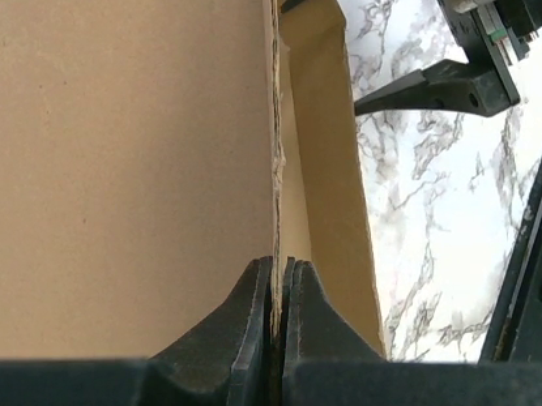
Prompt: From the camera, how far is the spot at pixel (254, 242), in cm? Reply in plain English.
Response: The spot at pixel (254, 242) has a depth from the camera of 14.6 cm.

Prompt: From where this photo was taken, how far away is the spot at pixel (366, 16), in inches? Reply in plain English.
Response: From the lens, the spot at pixel (366, 16) is about 16.3 in away.

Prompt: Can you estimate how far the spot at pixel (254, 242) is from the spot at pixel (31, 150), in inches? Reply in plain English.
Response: The actual distance between the spot at pixel (31, 150) and the spot at pixel (254, 242) is close to 3.6 in.

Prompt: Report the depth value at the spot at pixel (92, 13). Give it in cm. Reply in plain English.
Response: The spot at pixel (92, 13) is at a depth of 17.4 cm.

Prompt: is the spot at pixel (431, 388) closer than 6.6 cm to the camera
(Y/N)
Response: Y

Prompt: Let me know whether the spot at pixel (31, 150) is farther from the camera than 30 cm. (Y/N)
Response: N

